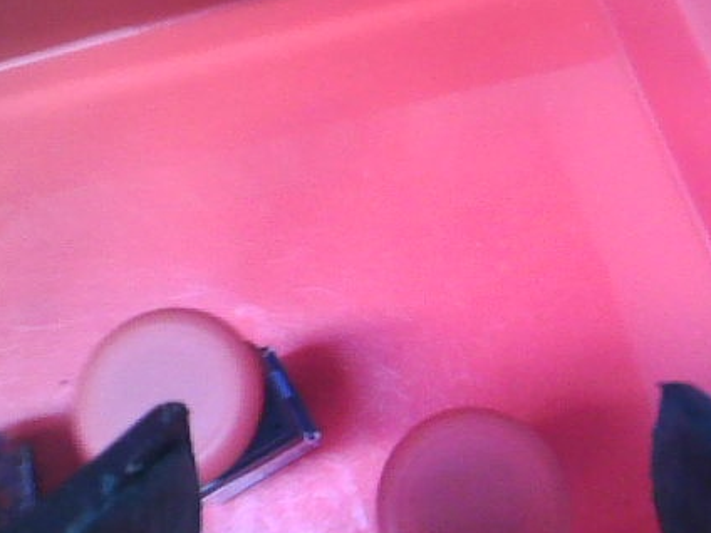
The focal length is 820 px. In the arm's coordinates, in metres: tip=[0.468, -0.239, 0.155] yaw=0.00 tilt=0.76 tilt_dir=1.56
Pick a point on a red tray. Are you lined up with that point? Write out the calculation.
Red tray: at (431, 121)
Where the gripper would land if it went straight down: (435, 493)
Offset right in the picture ≈ 0.002 m
Offset up in the picture ≈ 0.122 m
Picture right, in the arm's axes = (cos(yaw), sin(yaw)) = (cos(0.00), sin(0.00)) = (1.000, 0.000)
Picture up, in the arm's axes = (-sin(yaw), cos(yaw)) = (0.000, 1.000)
Move = offset right × picture right + offset up × picture up = 0.002 × (1.000, 0.000) + 0.122 × (0.000, 1.000) = (0.002, 0.122) m
Goal = tip + move = (0.468, -0.239) + (0.002, 0.122) = (0.470, -0.117) m
Distance to move = √(0.002² + 0.122²) = 0.122 m
Lined up (within 0.02 m)? 0.122 ≥ 0.02, so no
